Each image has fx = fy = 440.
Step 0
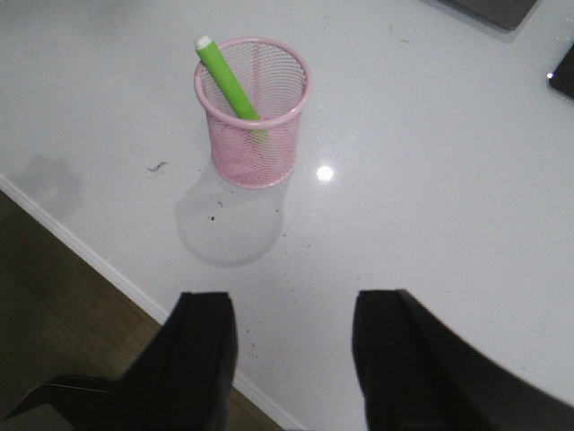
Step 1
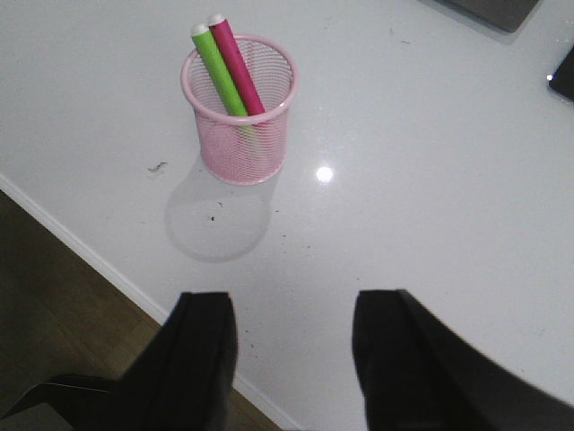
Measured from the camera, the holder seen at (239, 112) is 34 cm away.
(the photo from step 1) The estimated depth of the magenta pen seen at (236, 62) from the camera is 31 cm.
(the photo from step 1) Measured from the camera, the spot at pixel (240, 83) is 32 cm away.
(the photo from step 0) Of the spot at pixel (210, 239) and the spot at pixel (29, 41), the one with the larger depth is the spot at pixel (29, 41).
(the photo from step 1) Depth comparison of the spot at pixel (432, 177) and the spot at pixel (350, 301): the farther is the spot at pixel (432, 177).
